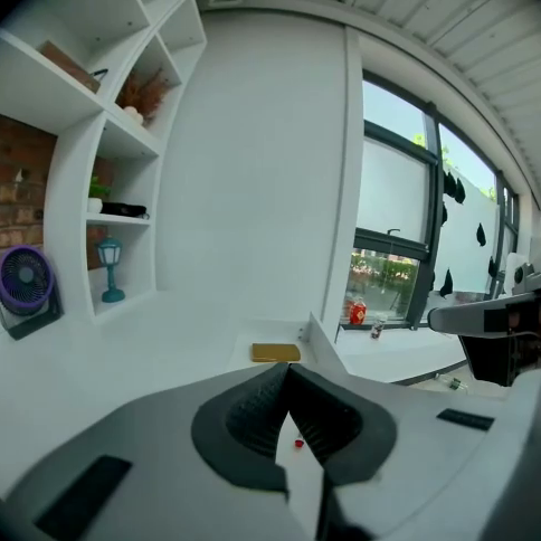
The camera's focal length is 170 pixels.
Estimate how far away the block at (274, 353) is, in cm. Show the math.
Physical size ≈ 15.2 cm
Opposite edges: (250, 353), (300, 353)
Size in pixels = 300 - 250 = 50 px
Depth = focal length × physical size / size in pixels = 170 × 15.2 / 50 = 51.7 cm
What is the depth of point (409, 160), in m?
0.968
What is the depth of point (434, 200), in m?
1.012
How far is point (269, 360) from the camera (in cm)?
46.6
